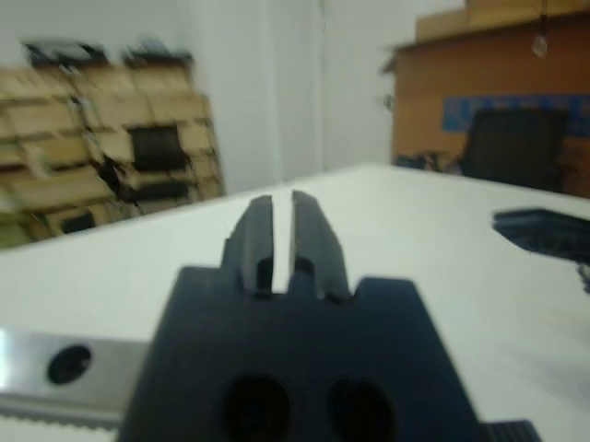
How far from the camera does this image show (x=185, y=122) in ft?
8.067

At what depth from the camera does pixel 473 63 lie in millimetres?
1378

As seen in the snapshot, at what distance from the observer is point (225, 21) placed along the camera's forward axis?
2.168m

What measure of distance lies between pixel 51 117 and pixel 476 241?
2.732 metres

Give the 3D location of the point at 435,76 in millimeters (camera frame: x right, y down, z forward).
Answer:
(914, -848, 1577)

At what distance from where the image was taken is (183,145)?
8.223ft

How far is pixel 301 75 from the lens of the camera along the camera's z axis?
250.5cm

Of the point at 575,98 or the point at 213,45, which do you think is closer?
the point at 575,98

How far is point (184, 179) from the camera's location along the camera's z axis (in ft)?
8.260

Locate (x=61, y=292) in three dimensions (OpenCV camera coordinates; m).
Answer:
(-0.299, 0.097, 0.371)

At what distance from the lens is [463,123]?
1520 millimetres

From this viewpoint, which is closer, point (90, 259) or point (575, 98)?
point (90, 259)

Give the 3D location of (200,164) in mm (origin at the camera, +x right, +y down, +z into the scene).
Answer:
(-752, -556, 2612)

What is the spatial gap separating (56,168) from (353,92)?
2.537m

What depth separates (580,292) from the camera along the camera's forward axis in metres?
0.289

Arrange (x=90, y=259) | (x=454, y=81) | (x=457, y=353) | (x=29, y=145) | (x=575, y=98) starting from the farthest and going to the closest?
(x=29, y=145) > (x=454, y=81) > (x=575, y=98) > (x=90, y=259) > (x=457, y=353)

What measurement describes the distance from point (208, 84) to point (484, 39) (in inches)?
74.45

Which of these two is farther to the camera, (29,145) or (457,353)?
(29,145)

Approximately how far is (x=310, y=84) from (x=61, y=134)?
2.134m

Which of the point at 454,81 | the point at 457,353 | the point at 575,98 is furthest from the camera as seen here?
the point at 454,81

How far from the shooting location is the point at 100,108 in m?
2.163

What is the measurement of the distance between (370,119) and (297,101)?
695 mm

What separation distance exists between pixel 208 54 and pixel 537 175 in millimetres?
2297
